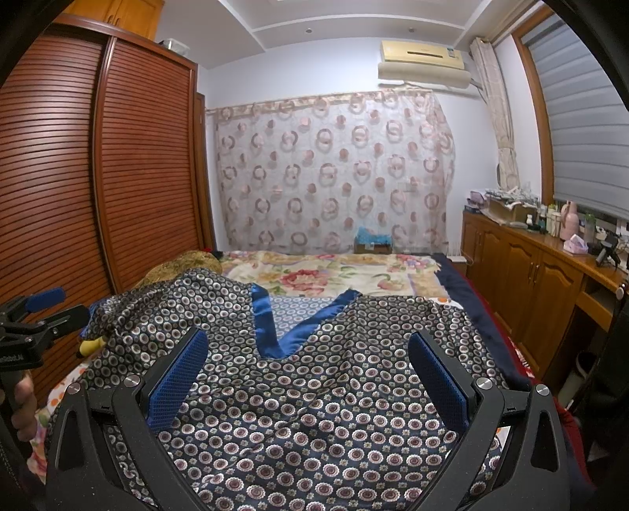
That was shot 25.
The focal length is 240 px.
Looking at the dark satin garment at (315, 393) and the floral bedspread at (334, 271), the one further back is the floral bedspread.
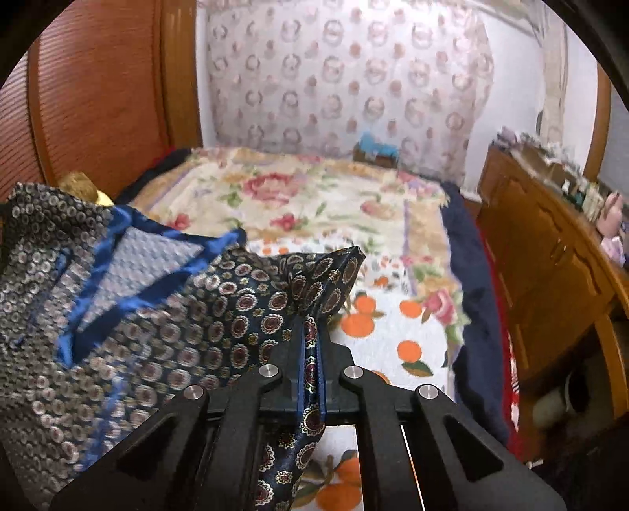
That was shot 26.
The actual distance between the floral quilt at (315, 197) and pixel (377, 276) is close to 0.47 m.
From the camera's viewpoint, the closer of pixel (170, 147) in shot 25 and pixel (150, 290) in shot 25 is pixel (150, 290) in shot 25.
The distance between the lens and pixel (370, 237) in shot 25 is 2.10 m.
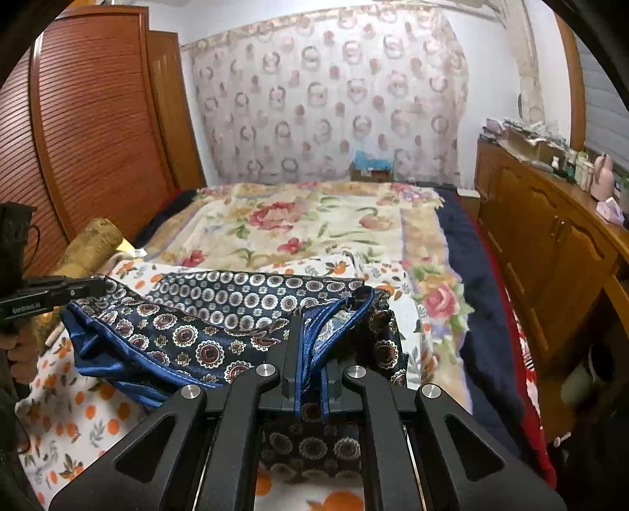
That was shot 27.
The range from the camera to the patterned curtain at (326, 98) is 1.57 m.
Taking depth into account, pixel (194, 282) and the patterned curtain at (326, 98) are 1.84 m apart.
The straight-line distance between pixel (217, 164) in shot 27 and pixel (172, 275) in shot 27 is 2.14 m.
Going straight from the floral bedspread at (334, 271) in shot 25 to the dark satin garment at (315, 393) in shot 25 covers 1.11 m.
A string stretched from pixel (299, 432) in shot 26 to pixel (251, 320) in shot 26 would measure 0.11 m.
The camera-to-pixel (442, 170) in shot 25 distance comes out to 1.82 m.
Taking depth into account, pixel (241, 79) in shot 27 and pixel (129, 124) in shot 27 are 1.14 m apart.
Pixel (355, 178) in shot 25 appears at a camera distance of 2.05 m.
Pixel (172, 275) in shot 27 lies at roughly 0.29 m from the camera.
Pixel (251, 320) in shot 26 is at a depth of 0.18 m.
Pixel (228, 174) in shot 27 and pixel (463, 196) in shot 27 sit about 2.08 m from each other.
